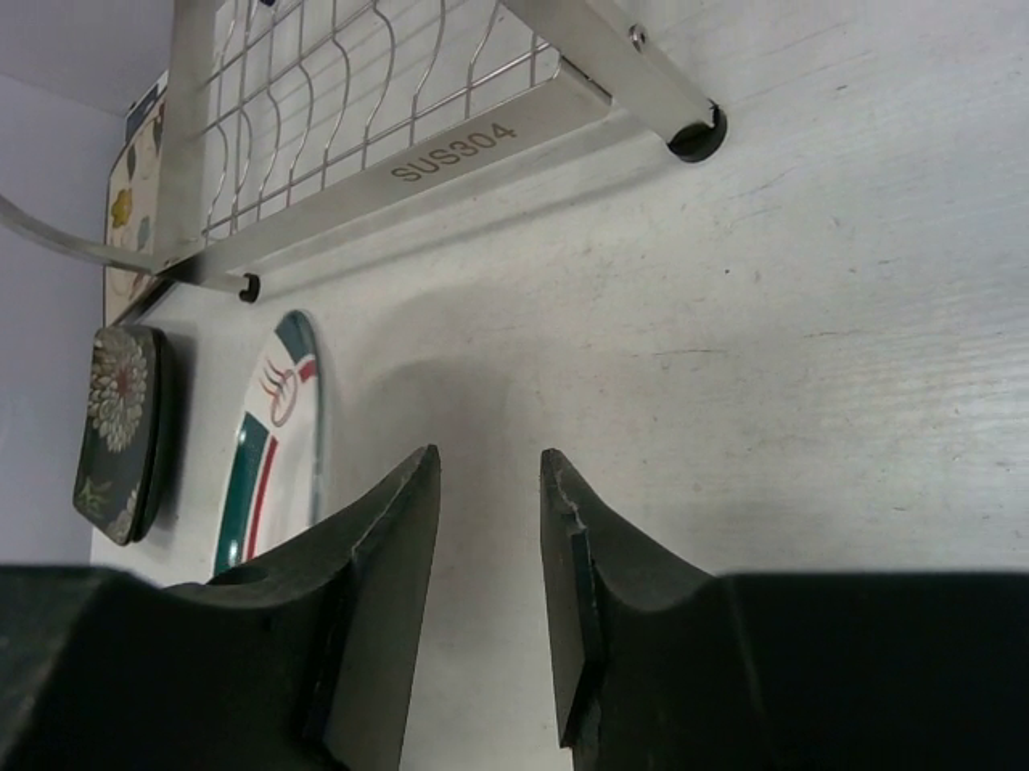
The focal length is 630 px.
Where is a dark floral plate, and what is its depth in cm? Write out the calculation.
Position in the image: (126, 453)
Opposite edges: (114, 541), (142, 326)
Size in pixels = sqrt((142 - 114)**2 + (541 - 326)**2) = 217 px
Physical size ~ 19.5 cm
Depth = focal length * physical size / size in pixels = 630 * 19.5 / 217 = 56.6 cm
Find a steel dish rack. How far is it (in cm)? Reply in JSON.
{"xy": [315, 113], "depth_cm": 45.3}
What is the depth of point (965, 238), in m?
0.185
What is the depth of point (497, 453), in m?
0.305
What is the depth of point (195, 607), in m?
0.042
